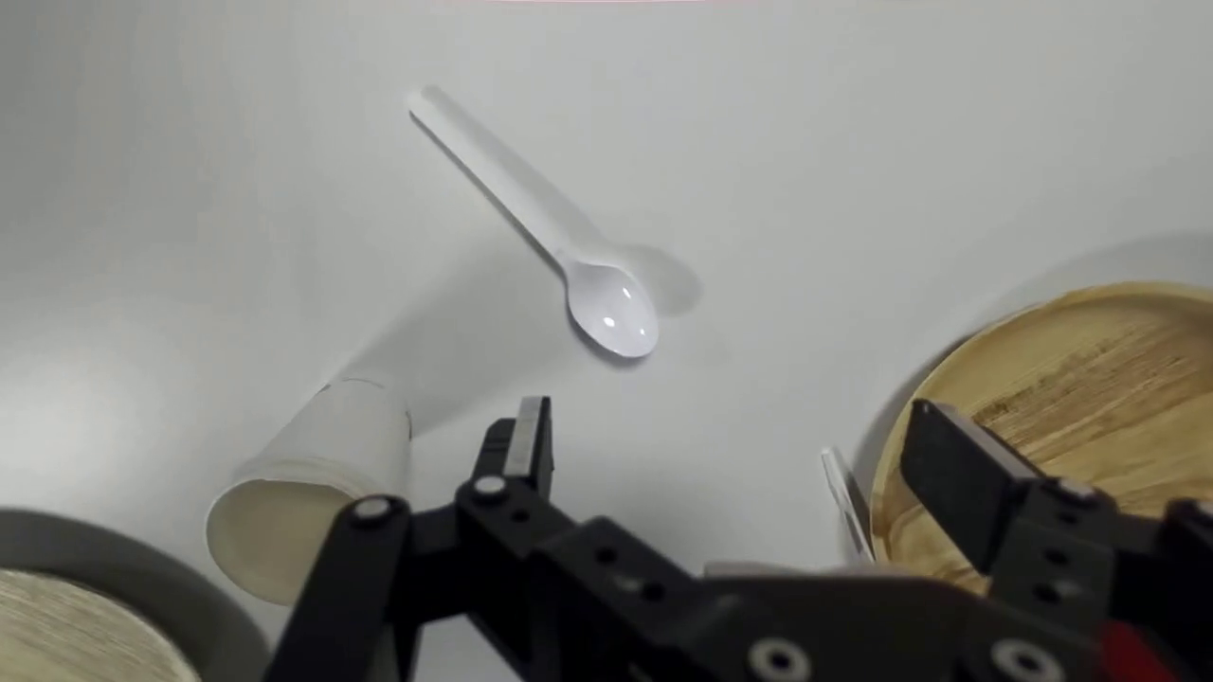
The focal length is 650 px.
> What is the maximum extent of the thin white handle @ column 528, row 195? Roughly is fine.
0.10 m
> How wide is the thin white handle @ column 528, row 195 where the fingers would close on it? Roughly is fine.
0.02 m
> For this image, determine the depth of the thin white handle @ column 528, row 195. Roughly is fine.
0.32 m
